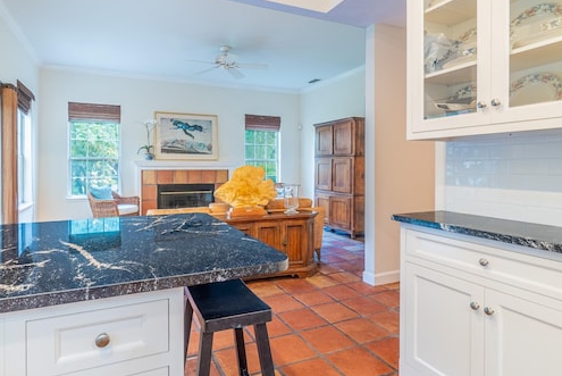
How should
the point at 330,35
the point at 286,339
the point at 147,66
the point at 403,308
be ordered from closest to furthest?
the point at 403,308, the point at 286,339, the point at 330,35, the point at 147,66

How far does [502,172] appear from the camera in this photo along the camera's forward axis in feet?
6.01

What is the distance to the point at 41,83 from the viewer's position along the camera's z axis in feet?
17.0

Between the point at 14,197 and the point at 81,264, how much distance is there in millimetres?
3591

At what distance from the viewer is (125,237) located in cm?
123

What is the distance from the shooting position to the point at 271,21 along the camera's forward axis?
3.76 metres

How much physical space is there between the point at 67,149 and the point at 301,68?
13.7 ft

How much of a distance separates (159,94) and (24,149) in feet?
7.78

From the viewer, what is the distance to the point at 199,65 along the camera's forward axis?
17.6 feet

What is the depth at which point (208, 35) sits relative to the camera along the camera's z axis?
4.13m

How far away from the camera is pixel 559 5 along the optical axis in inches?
57.9

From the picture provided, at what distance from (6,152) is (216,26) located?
2.72 m

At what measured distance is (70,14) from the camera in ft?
11.3

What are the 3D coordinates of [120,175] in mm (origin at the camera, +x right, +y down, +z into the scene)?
(-2872, -226, 5819)

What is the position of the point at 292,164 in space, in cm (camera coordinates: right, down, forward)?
(22, -53, 735)

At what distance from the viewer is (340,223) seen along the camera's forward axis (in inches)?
220

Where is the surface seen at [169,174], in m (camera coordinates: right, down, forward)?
(-2.01, -0.25, 5.91)

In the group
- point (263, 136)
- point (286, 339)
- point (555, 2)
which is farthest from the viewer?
point (263, 136)

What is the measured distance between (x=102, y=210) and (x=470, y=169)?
4606 mm

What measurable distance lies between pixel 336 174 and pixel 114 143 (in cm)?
393

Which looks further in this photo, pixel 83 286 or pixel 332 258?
pixel 332 258

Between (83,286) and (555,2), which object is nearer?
(83,286)

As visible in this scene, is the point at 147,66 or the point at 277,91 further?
the point at 277,91
